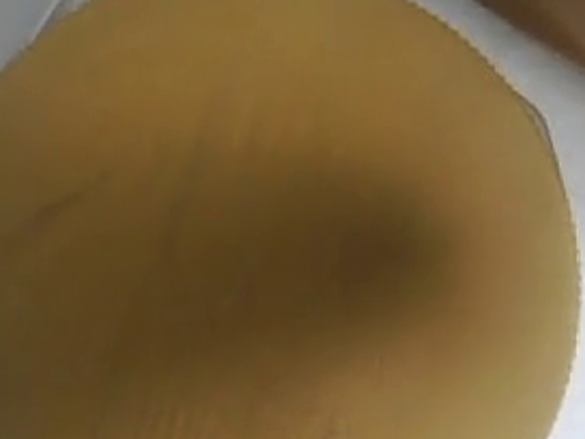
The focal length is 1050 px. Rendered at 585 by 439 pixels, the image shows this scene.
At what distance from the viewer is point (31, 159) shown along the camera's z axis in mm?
144

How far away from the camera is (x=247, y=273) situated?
0.490 ft

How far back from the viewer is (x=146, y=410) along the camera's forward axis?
150 mm

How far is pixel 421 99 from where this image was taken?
0.494 feet

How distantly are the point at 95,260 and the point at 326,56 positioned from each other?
4.3 centimetres

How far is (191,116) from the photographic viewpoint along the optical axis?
0.15 meters

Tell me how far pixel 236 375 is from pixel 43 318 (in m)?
0.03

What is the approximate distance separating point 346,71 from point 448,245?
2.9cm

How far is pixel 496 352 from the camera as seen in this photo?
156 mm

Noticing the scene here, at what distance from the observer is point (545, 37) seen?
28.7 cm

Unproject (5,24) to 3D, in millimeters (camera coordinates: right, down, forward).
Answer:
(-83, -56, 296)

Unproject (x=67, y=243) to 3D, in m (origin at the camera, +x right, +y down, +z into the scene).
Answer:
(-0.031, 0.003, 0.146)

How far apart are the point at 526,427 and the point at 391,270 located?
2.9cm

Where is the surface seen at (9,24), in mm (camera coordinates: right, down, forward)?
(-81, -56, 296)

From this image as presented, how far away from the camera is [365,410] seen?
15.4 cm

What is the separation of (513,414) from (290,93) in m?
0.06

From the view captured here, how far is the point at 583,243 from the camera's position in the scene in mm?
324

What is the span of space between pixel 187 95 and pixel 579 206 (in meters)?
0.20
